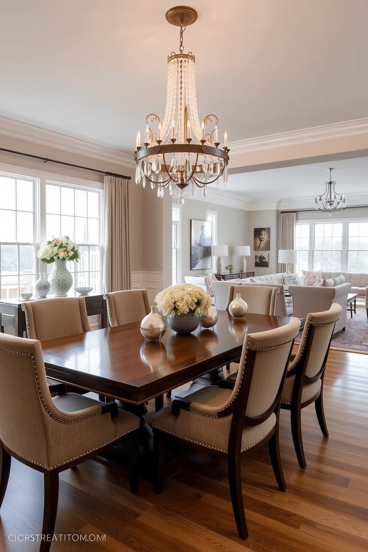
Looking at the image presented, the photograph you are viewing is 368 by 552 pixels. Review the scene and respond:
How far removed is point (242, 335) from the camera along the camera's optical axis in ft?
8.66

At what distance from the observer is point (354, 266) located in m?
10.0

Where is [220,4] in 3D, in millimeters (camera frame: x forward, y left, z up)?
(2346, -218, 1620)

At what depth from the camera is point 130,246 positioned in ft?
19.3

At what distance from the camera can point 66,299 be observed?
304cm

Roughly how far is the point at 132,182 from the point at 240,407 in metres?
4.80

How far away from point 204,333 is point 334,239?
8646 mm

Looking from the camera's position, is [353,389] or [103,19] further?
[353,389]

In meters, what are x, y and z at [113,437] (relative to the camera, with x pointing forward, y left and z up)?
(1.98, 0.35, -0.81)

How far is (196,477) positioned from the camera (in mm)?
2322

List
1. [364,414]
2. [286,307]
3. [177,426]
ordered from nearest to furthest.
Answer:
1. [177,426]
2. [364,414]
3. [286,307]

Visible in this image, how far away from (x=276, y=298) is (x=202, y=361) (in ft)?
12.8

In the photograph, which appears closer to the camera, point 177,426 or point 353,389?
point 177,426

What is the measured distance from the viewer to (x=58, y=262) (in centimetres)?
456

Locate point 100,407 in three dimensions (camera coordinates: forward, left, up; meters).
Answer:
(1.90, 0.40, -0.64)

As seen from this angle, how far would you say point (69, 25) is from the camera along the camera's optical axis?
2.57 m

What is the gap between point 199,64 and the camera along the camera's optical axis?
309 centimetres

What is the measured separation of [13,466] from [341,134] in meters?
4.52

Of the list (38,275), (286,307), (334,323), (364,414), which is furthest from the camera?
(286,307)

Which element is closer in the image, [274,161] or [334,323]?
[334,323]

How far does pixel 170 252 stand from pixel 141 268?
53 centimetres

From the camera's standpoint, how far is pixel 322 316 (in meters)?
2.29

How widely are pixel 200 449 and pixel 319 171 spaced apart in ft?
21.0
